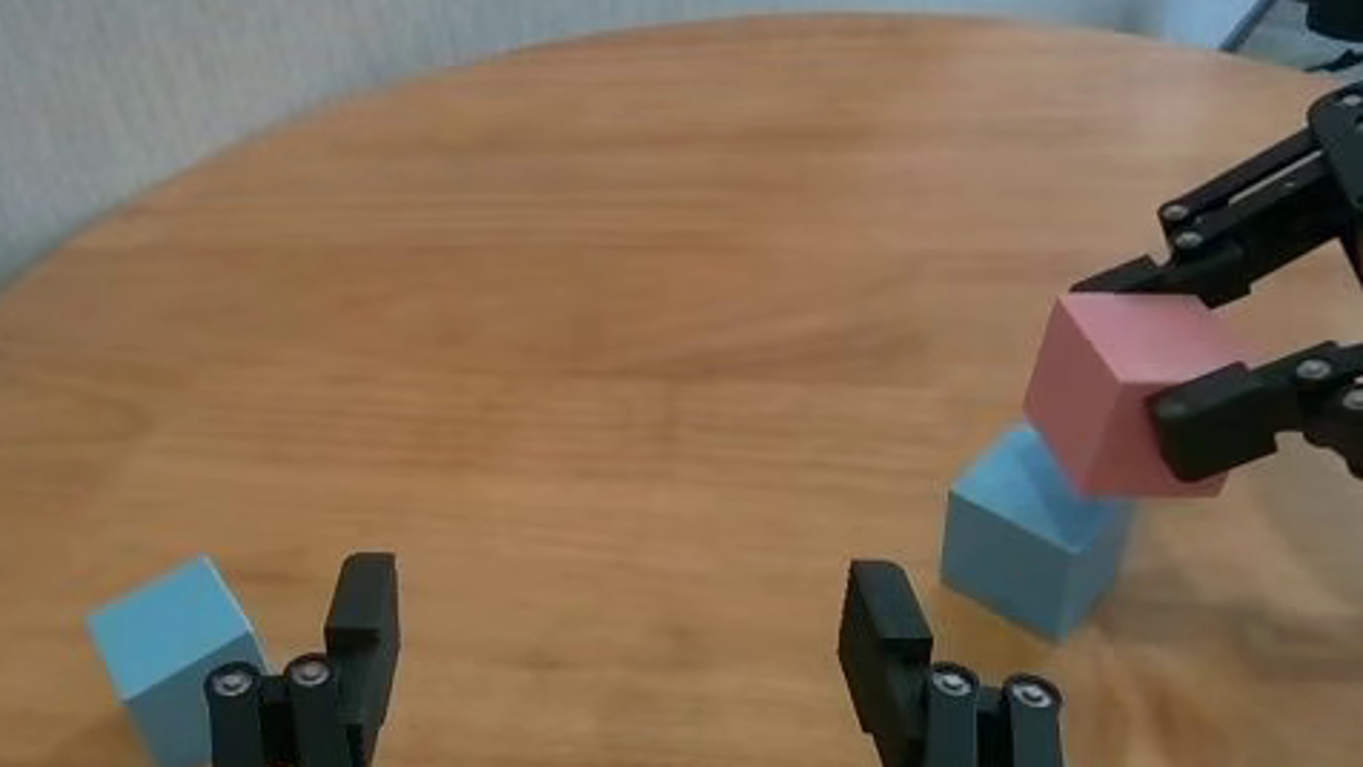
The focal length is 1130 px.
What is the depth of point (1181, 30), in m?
1.836
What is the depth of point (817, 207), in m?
0.420
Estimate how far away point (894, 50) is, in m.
0.529
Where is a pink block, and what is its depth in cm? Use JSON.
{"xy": [1115, 350], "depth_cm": 21.7}
